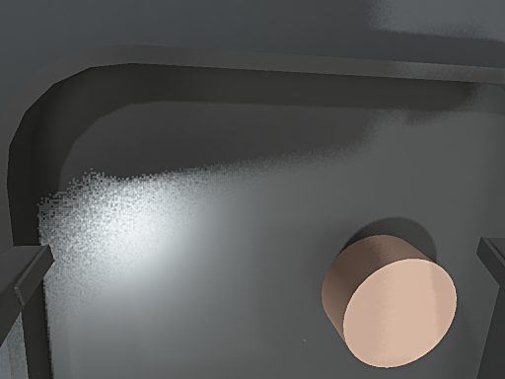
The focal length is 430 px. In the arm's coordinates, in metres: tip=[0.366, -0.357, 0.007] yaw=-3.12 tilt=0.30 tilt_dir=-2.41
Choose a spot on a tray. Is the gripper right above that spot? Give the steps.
Tray: at (243, 208)
Going straight down, the gripper lands at: (231, 191)
Offset right in the image ≈ 0.004 m
Offset up in the image ≈ -0.007 m
Image right, in the arm's axes = (cos(yaw), sin(yaw)) = (cos(-3.12), sin(-3.12)) = (-1.000, -0.022)
Image up, in the arm's axes = (-sin(yaw), cos(yaw)) = (0.022, -1.000)
Move = offset right × image right + offset up × image up = 0.004 × (-1.000, -0.022) + (-0.007) × (0.022, -1.000) = (-0.004, 0.007) m
Target = tip + move = (0.366, -0.357) + (-0.004, 0.007) = (0.362, -0.350) m
Distance to move = √((-0.004)² + 0.007²) = 0.008 m
Lined up (within 0.02 m)? 0.008 < 0.02, so yes
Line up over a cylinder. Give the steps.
Cylinder: at (388, 300)
Going straight down, the gripper lands at: (231, 191)
Offset right in the image ≈ 0.052 m
Offset up in the image ≈ -0.039 m
Image right, in the arm's axes = (cos(yaw), sin(yaw)) = (cos(-3.12), sin(-3.12)) = (-1.000, -0.022)
Image up, in the arm's axes = (-sin(yaw), cos(yaw)) = (0.022, -1.000)
Move = offset right × image right + offset up × image up = 0.052 × (-1.000, -0.022) + (-0.039) × (0.022, -1.000) = (-0.053, 0.038) m
Target = tip + move = (0.366, -0.357) + (-0.053, 0.038) = (0.313, -0.319) m
Distance to move = √((-0.053)² + 0.038²) = 0.065 m
Lined up before moving (within 0.02 m)? 0.065 ≥ 0.02, so no
